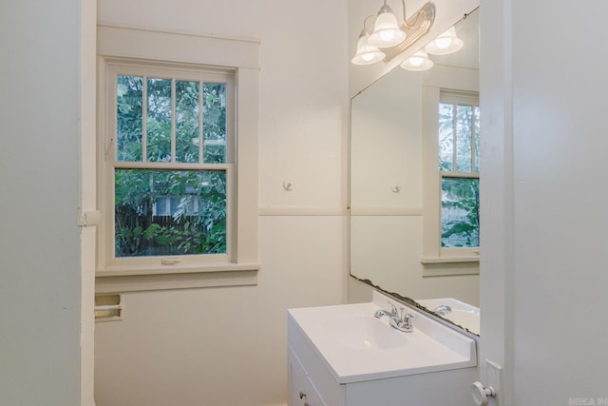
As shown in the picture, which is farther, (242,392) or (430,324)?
(242,392)

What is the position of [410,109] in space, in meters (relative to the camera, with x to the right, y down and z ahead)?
(0.48, -0.42, 1.54)

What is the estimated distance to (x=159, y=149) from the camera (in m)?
1.93

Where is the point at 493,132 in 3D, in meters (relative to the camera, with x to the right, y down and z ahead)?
(0.54, -0.20, 0.97)

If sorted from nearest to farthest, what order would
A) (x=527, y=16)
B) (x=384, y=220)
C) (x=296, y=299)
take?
(x=527, y=16), (x=384, y=220), (x=296, y=299)

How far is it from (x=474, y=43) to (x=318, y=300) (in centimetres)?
156

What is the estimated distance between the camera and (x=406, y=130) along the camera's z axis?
5.16 ft

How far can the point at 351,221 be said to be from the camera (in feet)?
6.81

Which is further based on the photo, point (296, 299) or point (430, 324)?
point (296, 299)

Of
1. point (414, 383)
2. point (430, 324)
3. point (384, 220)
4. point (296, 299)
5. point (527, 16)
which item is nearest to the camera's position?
point (527, 16)

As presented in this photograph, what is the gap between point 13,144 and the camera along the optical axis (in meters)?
1.00

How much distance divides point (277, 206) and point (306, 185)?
0.71ft

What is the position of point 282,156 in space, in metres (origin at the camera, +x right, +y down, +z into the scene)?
(-0.13, -0.27, 2.04)

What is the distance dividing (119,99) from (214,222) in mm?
848

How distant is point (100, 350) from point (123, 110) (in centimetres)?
129

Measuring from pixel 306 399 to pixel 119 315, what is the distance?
1132 mm

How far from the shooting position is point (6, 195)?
3.26ft

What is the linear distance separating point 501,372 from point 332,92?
5.51 ft

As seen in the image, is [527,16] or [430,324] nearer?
[527,16]

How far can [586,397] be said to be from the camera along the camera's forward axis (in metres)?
0.72

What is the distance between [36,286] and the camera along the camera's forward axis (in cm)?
101

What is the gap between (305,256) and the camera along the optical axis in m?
2.09

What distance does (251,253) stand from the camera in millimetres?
1975
